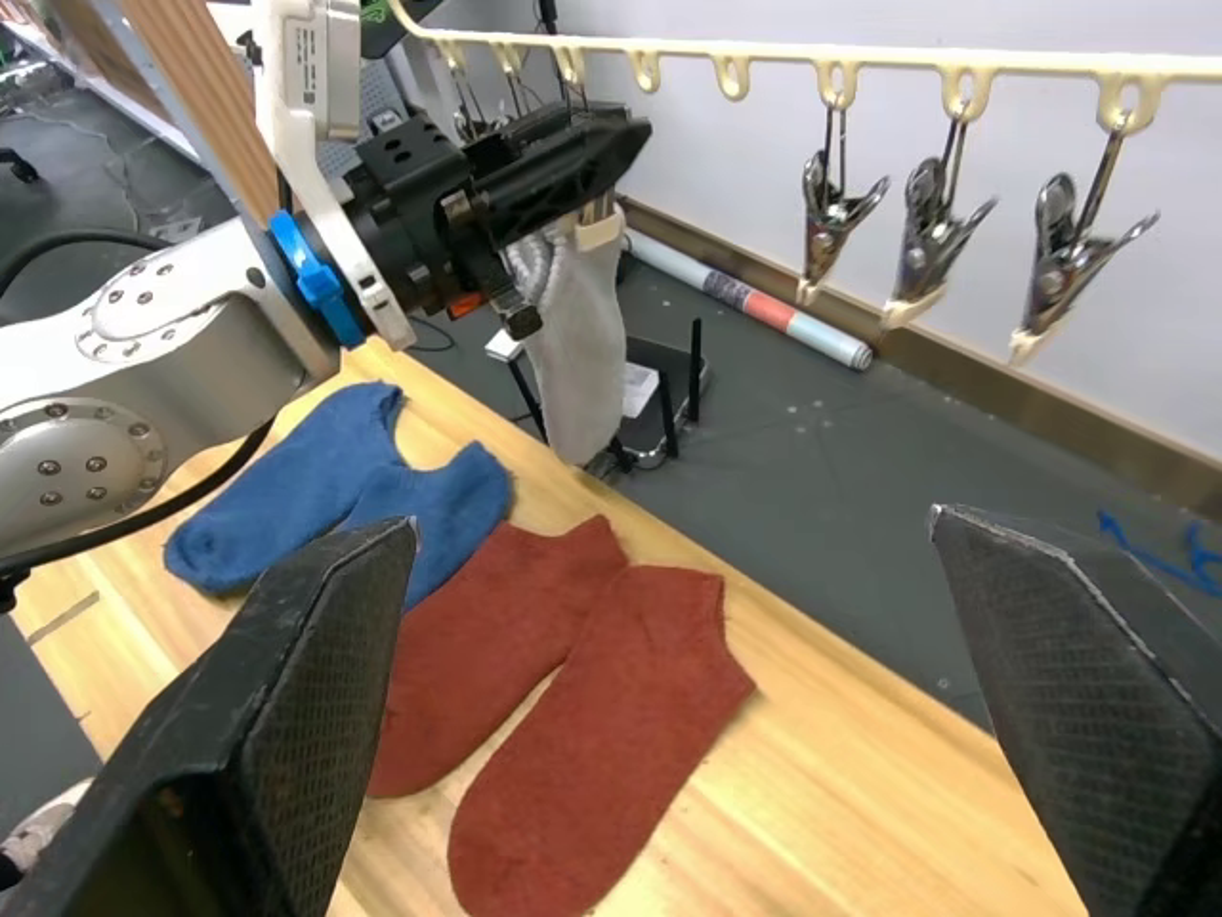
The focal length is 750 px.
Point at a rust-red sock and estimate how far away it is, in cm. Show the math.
Position in the image: (569, 797)
Edge pixels: (535, 705), (672, 798)
Apparent span = √((672 - 535)² + (798 - 705)²) = 166 px
Real span ≈ 8.0 cm
Depth = focal length × real span / apparent span = 750 × 8.0 / 166 = 36.1 cm
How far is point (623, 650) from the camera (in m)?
0.39
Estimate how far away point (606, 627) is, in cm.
39.2
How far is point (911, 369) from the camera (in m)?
1.23
